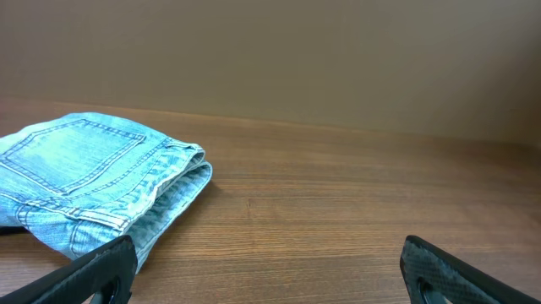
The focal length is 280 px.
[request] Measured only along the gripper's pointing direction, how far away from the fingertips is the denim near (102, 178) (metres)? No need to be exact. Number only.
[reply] 0.20
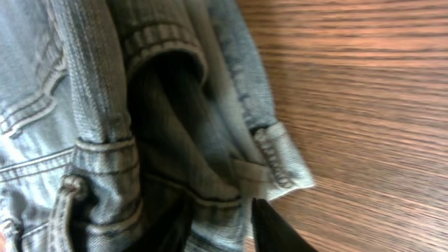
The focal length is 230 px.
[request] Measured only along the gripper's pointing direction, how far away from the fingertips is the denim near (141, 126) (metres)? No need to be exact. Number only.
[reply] 0.02
